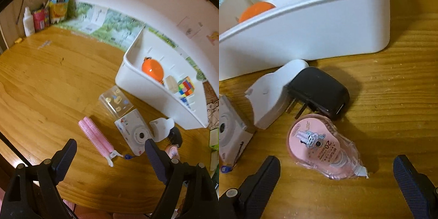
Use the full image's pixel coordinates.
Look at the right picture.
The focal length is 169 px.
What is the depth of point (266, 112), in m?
0.17
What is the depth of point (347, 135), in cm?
15.1
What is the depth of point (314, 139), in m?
0.14
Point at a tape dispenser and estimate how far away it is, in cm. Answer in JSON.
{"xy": [323, 147], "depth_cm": 13.5}
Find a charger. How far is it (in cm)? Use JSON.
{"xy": [320, 91], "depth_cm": 14.9}
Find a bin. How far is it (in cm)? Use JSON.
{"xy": [307, 28], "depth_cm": 14.0}
